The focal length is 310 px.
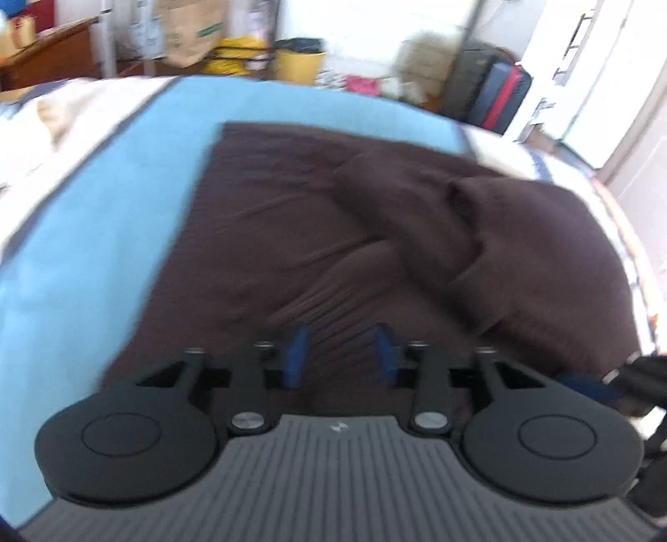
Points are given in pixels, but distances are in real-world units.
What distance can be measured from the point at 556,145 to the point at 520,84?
5.827 feet

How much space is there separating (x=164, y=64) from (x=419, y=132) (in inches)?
54.98

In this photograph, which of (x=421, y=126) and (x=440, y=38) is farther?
(x=440, y=38)

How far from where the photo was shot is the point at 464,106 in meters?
1.036

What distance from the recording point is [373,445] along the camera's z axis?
0.056 m

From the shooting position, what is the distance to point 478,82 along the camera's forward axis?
926mm

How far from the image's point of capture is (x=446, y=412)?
0.207 feet

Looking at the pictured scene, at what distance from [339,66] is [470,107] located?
910 millimetres

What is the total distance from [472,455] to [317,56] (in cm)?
151.8

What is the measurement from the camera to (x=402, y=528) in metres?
0.037

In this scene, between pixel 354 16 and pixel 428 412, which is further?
pixel 354 16

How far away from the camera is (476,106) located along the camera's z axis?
945 millimetres

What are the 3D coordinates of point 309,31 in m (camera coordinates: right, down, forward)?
(-0.146, -1.265, 1.311)

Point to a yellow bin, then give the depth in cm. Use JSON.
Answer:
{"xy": [300, 63], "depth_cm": 117.0}

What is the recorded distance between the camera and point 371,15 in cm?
125.0

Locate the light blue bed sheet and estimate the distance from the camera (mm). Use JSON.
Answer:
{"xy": [104, 229], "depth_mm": 217}

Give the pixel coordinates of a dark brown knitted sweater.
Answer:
[417,234]

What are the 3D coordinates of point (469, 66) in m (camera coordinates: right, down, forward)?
(0.563, -0.862, 1.034)

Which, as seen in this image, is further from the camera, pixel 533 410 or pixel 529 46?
pixel 529 46

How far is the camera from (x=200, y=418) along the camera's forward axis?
0.058 meters
